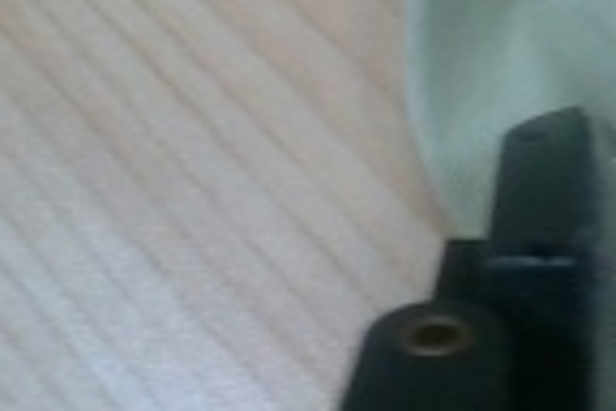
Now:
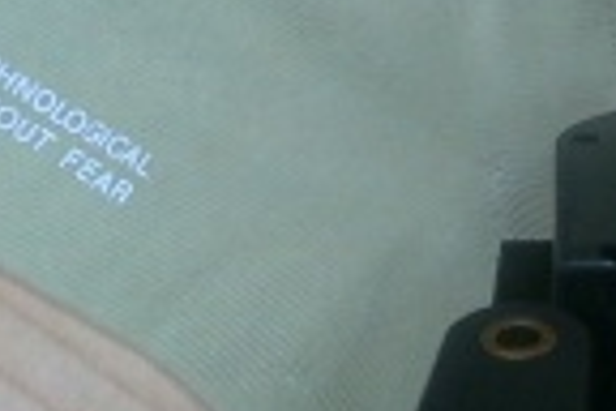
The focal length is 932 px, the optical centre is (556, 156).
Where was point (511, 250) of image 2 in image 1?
on the gripper
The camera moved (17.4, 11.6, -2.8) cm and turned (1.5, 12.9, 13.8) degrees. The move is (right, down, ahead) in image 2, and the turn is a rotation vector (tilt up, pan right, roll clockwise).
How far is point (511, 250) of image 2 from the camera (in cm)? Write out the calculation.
In image 1: it moves with the camera, so can't triangulate
Estimated depth: about 8.8 cm
